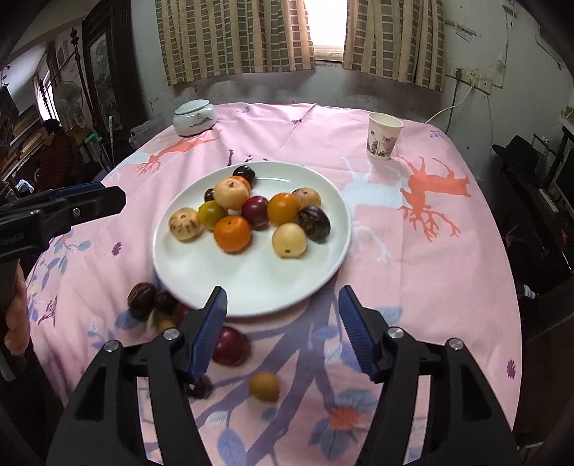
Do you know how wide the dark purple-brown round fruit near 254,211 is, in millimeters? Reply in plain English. To grasp the dark purple-brown round fruit near 254,211, the gripper must open about 32 mm.
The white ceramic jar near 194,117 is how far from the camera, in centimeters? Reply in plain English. Looking through the camera, the white ceramic jar near 194,117 is about 51.8 cm away.
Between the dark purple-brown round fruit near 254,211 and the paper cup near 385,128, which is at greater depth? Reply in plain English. Of the dark purple-brown round fruit near 254,211 and the paper cup near 385,128, the one with the larger depth is the paper cup.
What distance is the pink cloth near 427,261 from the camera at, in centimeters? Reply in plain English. The distance from the camera to the pink cloth near 427,261 is 23.5 cm.
